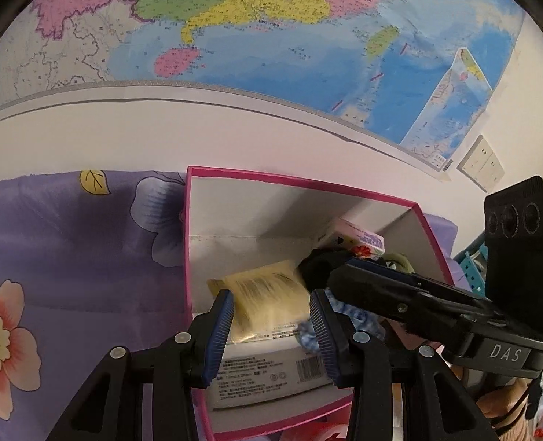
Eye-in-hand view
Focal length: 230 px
Depth to the point at (267, 215), please. Report lengths in millimeters. about 224 millimetres
Give the depth of the point at (445, 261) relative to the camera. Report lengths in millimeters. about 215 millimetres
If you stretched a string from the point at (145, 220) straight to the point at (445, 261), how long would it be in millimeters? about 350 millimetres
Can you tell me whether the point at (292, 391) or the point at (145, 220) is closer to the camera? the point at (292, 391)
For this image, determine the depth of the point at (217, 133). Report lengths in millimeters. about 207 millimetres
Would the point at (242, 406) be more than 80 millimetres from the camera in this shot? (yes/no) yes
Camera distance of the point at (267, 198) in millimeters? about 203 millimetres
